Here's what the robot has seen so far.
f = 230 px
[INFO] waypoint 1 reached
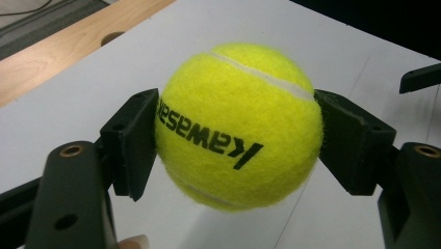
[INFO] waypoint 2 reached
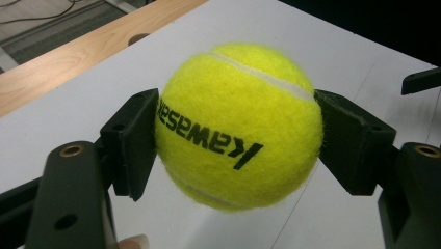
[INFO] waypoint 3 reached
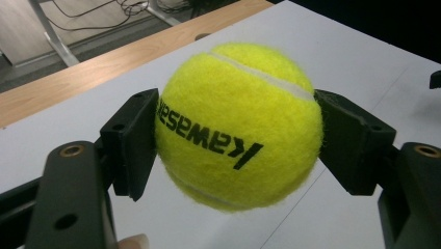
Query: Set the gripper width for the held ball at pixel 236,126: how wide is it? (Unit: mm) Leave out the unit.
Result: 68
